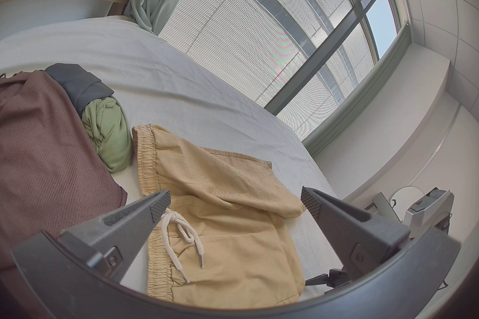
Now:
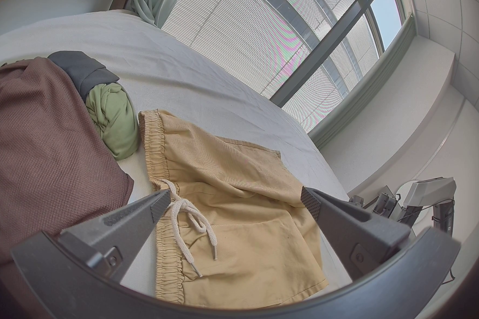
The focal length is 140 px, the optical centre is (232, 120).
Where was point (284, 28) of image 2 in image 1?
[280, 37]
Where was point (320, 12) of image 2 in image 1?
[316, 19]
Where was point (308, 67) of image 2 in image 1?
[303, 76]
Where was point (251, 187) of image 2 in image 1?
[239, 199]
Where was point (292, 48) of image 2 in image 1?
[288, 55]
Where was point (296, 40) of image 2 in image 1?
[293, 47]
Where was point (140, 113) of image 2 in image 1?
[134, 129]
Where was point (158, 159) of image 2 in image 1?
[150, 173]
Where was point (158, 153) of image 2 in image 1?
[150, 168]
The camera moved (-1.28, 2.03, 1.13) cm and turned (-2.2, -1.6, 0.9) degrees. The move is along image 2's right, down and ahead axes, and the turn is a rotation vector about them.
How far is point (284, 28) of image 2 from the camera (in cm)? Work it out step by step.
In image 1: (280, 37)
Lens distortion: too large to triangulate
Estimated depth ≈ 107.3 cm
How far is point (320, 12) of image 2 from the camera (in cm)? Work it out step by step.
In image 1: (316, 19)
Lens distortion: too large to triangulate
Estimated depth ≈ 100.4 cm
